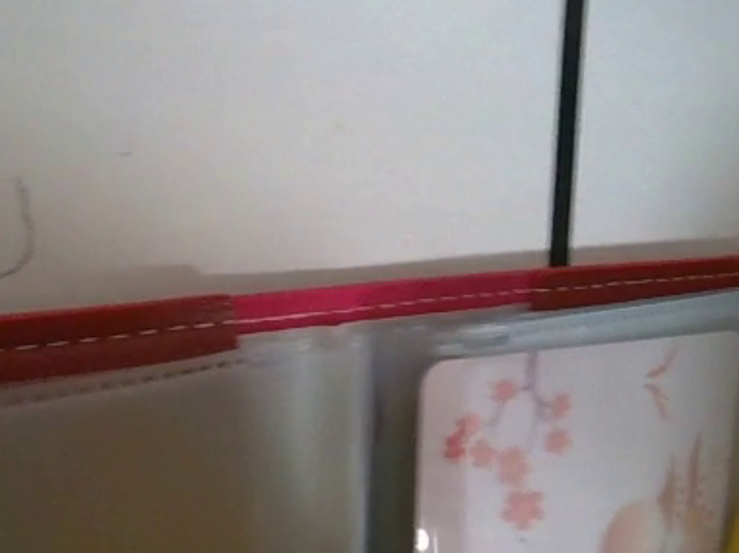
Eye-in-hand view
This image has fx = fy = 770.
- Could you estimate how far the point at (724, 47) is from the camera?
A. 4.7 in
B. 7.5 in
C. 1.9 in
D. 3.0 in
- A
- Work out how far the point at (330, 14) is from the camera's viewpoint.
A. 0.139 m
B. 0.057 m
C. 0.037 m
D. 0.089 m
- D
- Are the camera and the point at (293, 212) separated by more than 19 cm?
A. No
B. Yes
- A
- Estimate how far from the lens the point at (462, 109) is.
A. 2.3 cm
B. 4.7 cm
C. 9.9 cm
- C
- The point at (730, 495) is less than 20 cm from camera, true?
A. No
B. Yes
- B
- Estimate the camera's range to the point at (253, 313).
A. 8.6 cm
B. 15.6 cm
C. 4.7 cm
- A
